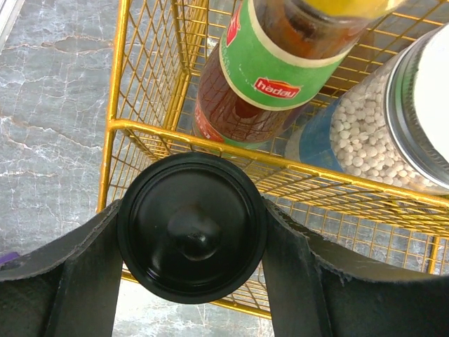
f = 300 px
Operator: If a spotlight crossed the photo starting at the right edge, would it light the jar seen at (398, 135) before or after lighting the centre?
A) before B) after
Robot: A)
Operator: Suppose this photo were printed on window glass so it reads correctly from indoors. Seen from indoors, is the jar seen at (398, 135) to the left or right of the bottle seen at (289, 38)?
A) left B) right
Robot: B)
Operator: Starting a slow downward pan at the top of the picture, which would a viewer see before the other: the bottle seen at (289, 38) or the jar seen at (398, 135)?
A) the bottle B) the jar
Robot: A)
